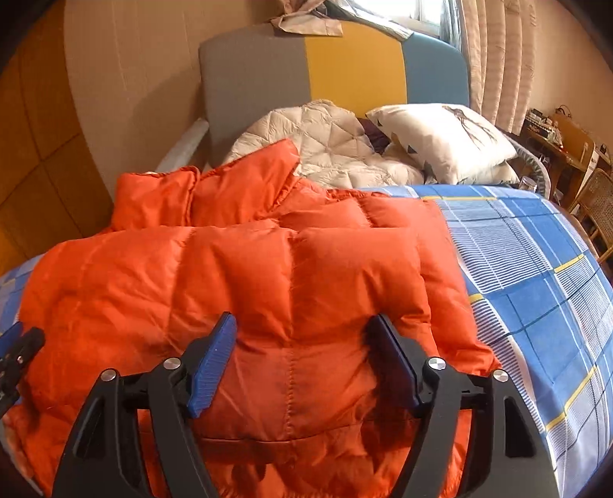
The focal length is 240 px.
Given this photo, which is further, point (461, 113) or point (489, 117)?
point (489, 117)

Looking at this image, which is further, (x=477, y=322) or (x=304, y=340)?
(x=477, y=322)

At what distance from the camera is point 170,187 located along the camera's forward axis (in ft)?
0.715

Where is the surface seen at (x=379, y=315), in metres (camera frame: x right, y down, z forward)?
(0.035, 0.031, 0.107)

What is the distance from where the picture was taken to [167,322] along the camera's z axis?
4.84 inches

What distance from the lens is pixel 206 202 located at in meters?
0.211

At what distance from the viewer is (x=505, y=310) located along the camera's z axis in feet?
0.555

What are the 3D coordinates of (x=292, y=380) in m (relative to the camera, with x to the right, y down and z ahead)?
(-0.007, 0.063, 0.103)

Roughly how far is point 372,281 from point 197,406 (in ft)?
0.321

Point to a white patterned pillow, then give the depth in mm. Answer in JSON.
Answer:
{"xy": [441, 137], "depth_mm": 488}

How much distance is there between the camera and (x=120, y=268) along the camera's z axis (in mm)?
133

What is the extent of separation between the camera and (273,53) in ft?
2.004

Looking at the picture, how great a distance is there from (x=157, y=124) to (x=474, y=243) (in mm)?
1342

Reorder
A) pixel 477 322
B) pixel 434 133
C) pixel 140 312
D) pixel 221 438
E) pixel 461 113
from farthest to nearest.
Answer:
1. pixel 461 113
2. pixel 434 133
3. pixel 477 322
4. pixel 140 312
5. pixel 221 438

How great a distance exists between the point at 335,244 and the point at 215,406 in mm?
108

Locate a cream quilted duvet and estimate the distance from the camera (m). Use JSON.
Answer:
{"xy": [324, 141], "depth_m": 0.644}

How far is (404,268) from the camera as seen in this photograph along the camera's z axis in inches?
4.75

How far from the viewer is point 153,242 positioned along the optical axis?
5.96 inches

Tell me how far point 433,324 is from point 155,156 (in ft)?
4.567
